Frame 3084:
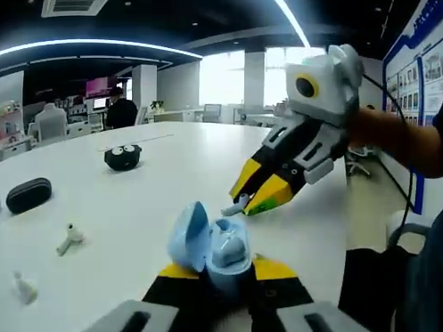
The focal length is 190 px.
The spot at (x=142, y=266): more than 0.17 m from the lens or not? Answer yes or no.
No.
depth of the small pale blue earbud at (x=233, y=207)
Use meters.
0.18
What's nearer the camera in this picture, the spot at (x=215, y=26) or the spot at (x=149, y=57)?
spot at (x=215, y=26)
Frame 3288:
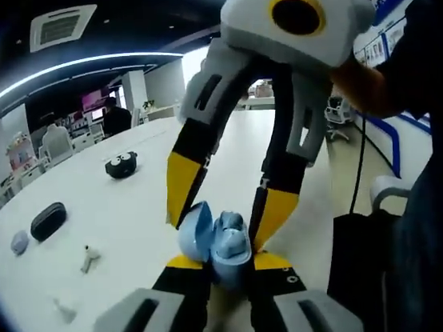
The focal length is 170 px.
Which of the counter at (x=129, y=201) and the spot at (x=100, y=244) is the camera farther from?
counter at (x=129, y=201)
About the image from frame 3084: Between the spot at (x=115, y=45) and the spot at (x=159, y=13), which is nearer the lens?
spot at (x=159, y=13)
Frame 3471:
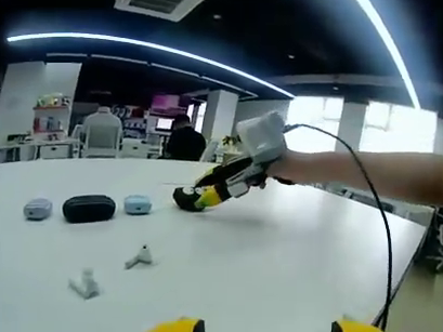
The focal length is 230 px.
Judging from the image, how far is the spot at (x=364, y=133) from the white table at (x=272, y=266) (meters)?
5.10
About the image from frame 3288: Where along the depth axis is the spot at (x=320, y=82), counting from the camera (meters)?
0.09
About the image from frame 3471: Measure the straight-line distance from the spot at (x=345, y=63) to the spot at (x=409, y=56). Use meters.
1.29
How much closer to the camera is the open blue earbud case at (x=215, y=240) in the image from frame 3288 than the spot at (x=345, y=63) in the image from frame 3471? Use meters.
3.31
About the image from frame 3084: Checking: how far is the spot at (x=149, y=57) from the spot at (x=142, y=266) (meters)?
6.54
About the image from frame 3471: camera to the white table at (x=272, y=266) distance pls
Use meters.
0.24
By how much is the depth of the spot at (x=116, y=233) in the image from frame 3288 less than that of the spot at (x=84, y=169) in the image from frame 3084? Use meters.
0.15
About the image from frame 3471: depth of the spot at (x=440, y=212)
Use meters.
1.95
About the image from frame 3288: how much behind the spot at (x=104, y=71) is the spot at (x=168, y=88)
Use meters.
1.77
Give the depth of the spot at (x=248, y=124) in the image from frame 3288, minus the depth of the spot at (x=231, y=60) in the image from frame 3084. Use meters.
-4.45
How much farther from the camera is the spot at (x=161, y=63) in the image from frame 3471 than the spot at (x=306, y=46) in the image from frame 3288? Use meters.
4.94
